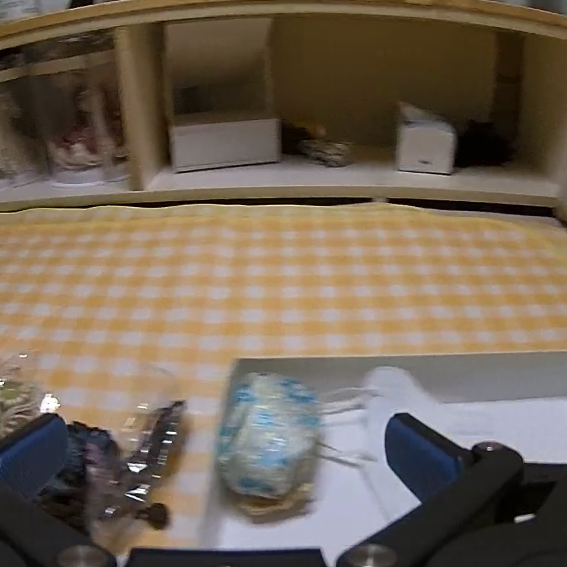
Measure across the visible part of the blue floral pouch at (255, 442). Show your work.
True size ≈ 6.9 cm
Opposite edges: (217, 440), (320, 447)
Apparent size = √((320 − 217)² + (447 − 440)²) = 103 px
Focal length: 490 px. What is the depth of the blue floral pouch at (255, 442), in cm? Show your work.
Depth = focal length × true size ÷ apparent size = 490 × 6.9 ÷ 103 = 32.8 cm
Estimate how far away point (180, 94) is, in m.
0.810
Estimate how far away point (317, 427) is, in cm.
32.8
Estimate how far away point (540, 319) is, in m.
0.459
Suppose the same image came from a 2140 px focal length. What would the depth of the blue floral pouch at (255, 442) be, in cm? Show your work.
Depth = focal length × true size ÷ apparent size = 2140 × 6.9 ÷ 103 = 143.4 cm
